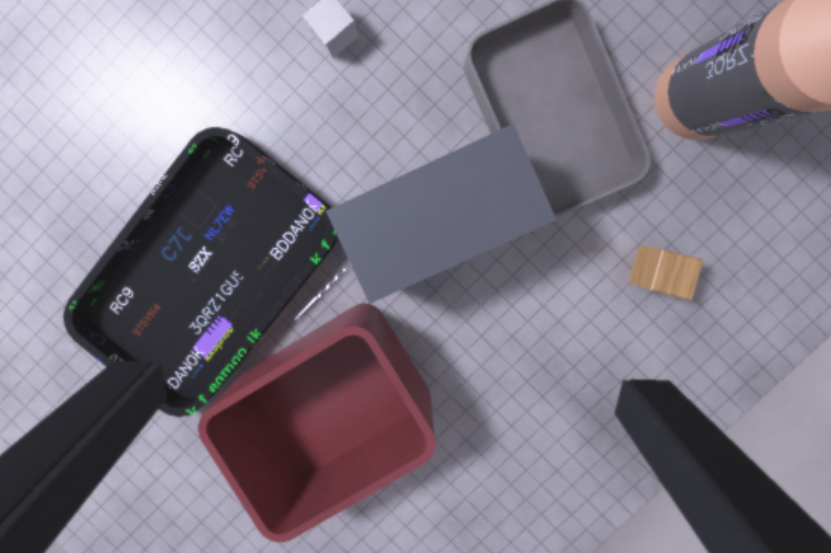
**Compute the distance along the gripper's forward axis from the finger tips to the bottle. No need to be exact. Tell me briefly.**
Close to 5 inches.

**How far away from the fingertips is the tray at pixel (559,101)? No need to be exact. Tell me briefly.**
Estimated at 10 inches.

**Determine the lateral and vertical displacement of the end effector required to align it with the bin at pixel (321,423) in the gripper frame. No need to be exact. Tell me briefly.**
Approximately 2 inches to the left and 7 inches down.

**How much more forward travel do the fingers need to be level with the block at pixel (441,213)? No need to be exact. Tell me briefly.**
Still 5 inches.

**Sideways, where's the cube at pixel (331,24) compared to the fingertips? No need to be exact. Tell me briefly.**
Maybe 2 inches to the left.

